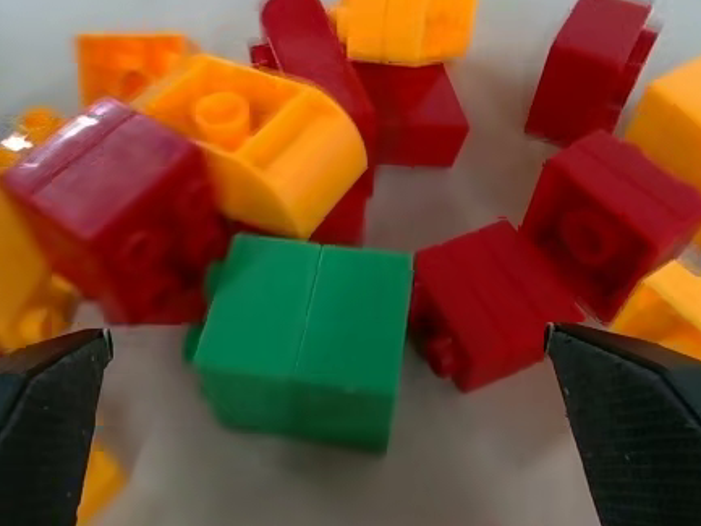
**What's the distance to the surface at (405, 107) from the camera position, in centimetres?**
Estimated at 16.7 cm.

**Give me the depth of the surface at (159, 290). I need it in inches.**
I'd say 5.1 in.

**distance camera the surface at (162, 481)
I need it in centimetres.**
Estimated at 12.9 cm.

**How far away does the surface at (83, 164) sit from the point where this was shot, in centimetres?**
That's 11.9 cm.

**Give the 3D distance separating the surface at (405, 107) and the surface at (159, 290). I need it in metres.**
~0.079 m

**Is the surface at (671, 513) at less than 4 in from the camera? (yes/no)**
yes

